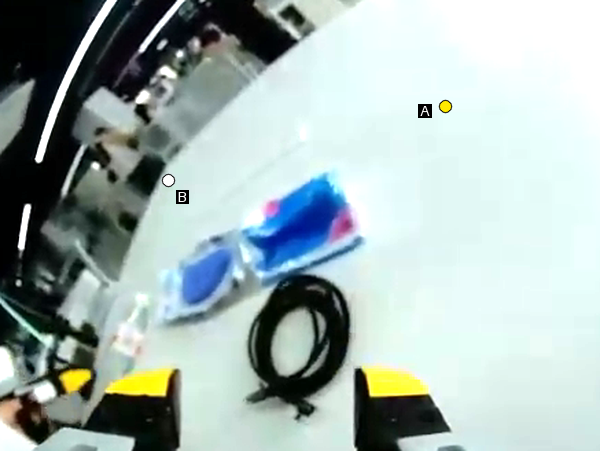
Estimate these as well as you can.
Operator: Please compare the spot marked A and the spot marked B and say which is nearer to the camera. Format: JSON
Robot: {"estimate": "spot marked A"}
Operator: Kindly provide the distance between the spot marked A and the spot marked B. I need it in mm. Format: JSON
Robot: {"estimate_mm": 944}
